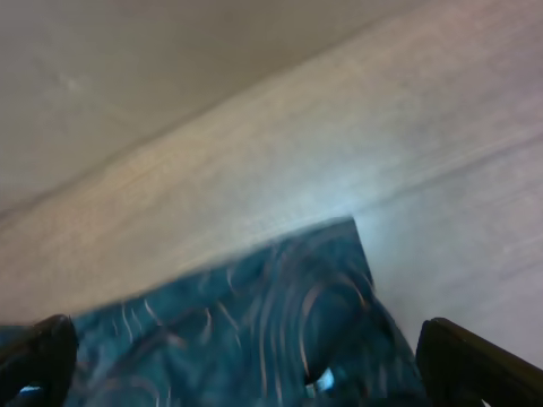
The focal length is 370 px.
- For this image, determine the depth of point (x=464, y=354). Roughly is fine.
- 0.08 m
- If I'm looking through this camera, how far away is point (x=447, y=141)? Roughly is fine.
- 0.34 m
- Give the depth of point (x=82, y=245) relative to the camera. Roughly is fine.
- 0.41 m
